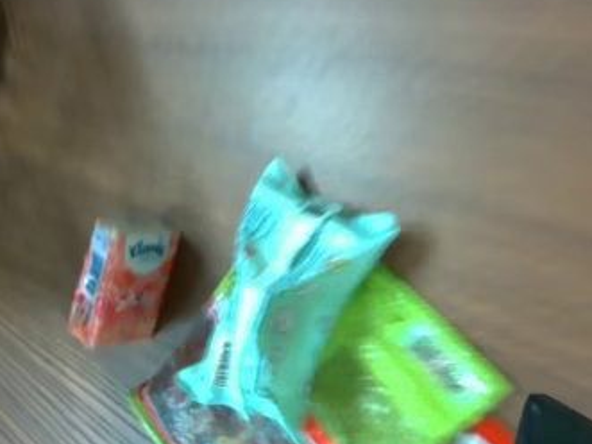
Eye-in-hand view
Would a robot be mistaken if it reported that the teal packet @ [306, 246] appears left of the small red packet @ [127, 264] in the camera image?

Yes

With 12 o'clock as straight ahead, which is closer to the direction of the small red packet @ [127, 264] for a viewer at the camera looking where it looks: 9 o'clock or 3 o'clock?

9 o'clock

